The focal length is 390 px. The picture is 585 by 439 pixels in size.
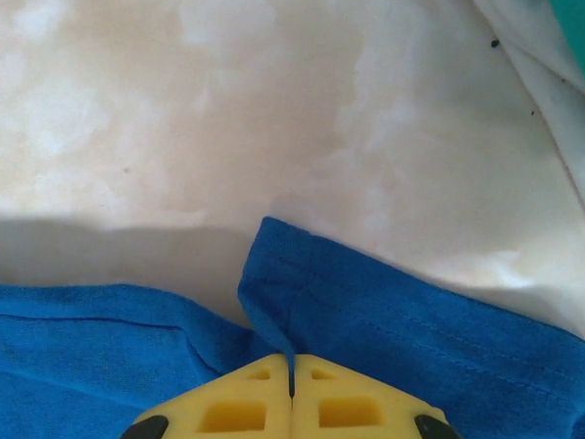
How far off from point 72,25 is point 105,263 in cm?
7.2

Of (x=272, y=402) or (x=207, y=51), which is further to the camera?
(x=207, y=51)

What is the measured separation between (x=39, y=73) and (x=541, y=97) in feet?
0.481

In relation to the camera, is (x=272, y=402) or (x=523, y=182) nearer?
(x=272, y=402)

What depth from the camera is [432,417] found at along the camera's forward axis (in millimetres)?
62

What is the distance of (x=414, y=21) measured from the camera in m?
0.111

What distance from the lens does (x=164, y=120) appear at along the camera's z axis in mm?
116

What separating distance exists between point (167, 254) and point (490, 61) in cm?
11.1

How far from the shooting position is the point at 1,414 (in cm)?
12.2

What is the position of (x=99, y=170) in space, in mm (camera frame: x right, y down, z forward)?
(-59, -15, 118)

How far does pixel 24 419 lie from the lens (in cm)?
12.2

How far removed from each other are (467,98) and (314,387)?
0.091 meters

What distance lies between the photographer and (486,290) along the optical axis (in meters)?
0.117

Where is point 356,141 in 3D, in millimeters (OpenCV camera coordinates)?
(19, -23, 115)

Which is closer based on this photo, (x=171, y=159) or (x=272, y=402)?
(x=272, y=402)

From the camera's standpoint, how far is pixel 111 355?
11.7cm

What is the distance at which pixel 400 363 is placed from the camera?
11.6 centimetres

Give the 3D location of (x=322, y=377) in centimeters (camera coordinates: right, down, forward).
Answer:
(0.6, 3.3, 7.9)

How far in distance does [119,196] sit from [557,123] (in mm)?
129

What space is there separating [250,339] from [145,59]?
0.090 metres

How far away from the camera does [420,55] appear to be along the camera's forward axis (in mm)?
112
